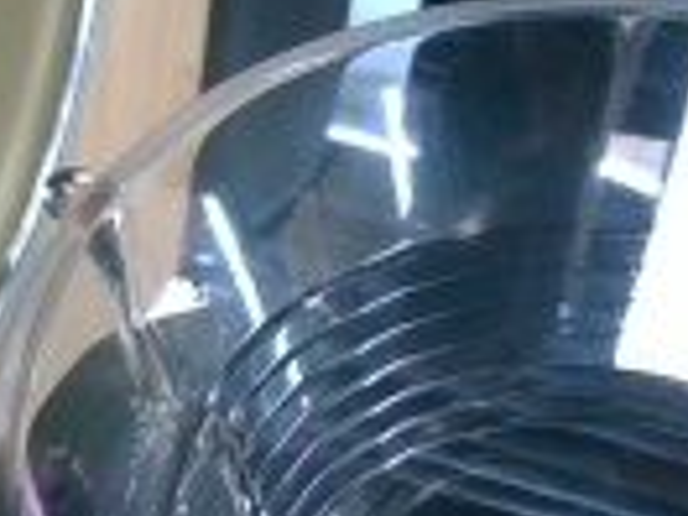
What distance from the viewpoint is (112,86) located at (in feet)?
1.470

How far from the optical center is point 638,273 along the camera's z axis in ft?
0.473

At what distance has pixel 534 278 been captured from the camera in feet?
0.484

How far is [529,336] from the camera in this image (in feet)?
0.501

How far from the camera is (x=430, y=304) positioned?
146 mm

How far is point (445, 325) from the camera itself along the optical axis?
0.149 m

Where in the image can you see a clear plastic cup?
[638, 502]
